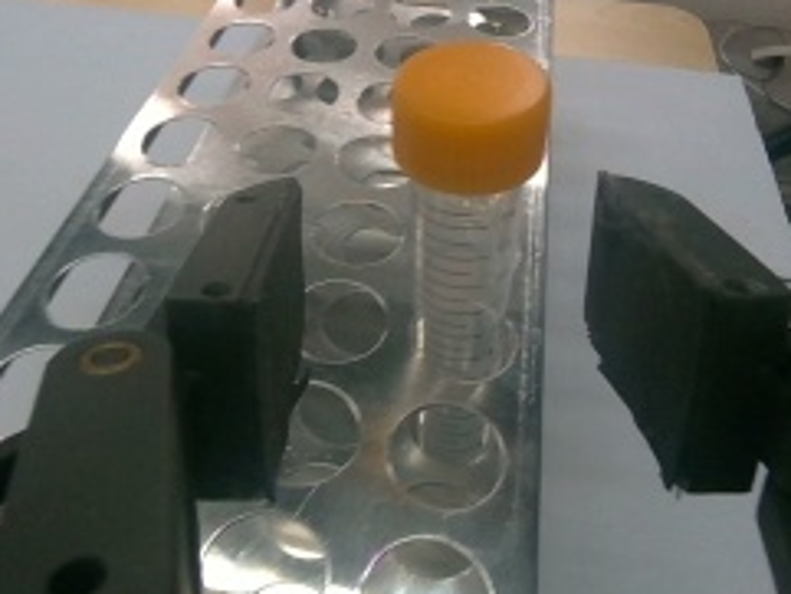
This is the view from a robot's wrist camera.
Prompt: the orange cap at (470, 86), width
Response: 0.020 meters

